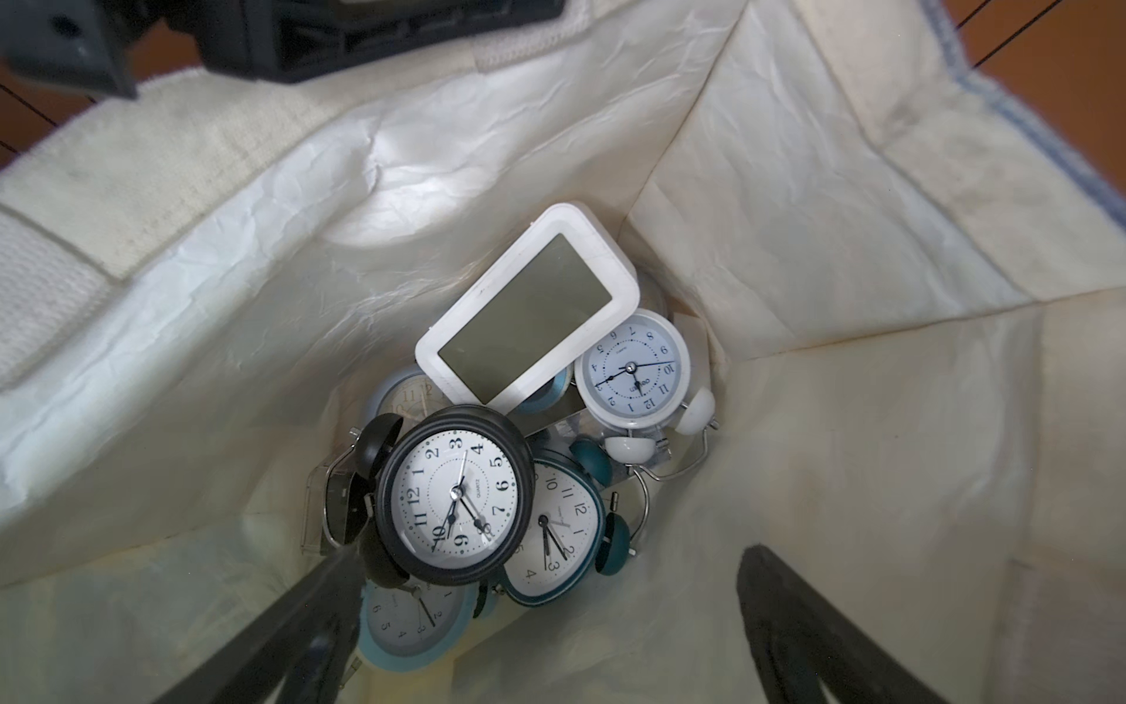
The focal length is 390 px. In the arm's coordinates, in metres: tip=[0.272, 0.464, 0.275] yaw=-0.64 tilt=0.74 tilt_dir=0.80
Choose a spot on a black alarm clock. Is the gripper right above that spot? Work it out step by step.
Black alarm clock: at (454, 493)
Where the gripper would land: (526, 510)
Gap right in the image: about -0.040 m
Gap up in the image: about 0.008 m
Image right, in the arm's axes = (cos(yaw), sin(yaw)) = (cos(-0.64), sin(-0.64)) = (0.802, -0.597)
Image up, in the arm's axes = (-sin(yaw), cos(yaw)) = (0.597, 0.802)
Move = gap right * image right + gap up * image up = -0.040 * (0.802, -0.597) + 0.008 * (0.597, 0.802) = (-0.027, 0.030) m
Goal = tip + move = (0.272, 0.464) + (-0.027, 0.030) = (0.245, 0.494) m
Length of the move = sqrt((-0.027)^2 + 0.030^2) = 0.040 m
Lined up (within 0.02 m)? 0.040 >= 0.02, so no
